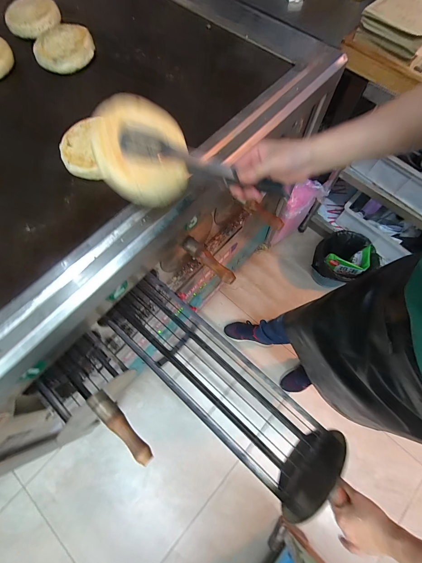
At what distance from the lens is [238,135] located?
0.463m

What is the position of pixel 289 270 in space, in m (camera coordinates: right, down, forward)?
(0.432, -0.059, 1.392)

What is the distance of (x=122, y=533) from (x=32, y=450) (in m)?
0.696

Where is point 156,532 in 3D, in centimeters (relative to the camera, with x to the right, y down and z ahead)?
(-22.0, 102.1, 102.4)

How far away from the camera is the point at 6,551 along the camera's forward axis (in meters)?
1.010

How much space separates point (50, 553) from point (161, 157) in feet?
5.242

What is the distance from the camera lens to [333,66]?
0.535 metres

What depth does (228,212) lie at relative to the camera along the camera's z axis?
2.512 feet

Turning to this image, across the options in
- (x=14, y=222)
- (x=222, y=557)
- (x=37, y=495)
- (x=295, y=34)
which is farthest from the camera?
(x=37, y=495)

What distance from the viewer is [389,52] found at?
0.659 metres

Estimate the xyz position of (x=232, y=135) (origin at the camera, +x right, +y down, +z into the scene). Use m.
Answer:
(0.040, -0.267, 0.461)

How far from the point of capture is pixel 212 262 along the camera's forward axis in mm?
627

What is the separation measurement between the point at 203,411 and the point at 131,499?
0.881 metres

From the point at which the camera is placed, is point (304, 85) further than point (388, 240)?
No

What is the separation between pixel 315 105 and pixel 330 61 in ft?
0.270

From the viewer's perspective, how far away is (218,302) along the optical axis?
4.388ft

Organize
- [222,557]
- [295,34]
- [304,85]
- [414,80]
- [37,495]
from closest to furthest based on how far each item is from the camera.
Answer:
1. [304,85]
2. [295,34]
3. [414,80]
4. [222,557]
5. [37,495]

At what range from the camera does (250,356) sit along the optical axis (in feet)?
4.044

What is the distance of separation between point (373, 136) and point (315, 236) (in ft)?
3.837

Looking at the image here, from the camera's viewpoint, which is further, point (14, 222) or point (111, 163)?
point (14, 222)

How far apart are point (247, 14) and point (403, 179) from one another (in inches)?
27.88

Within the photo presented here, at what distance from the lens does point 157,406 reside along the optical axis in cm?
121.4
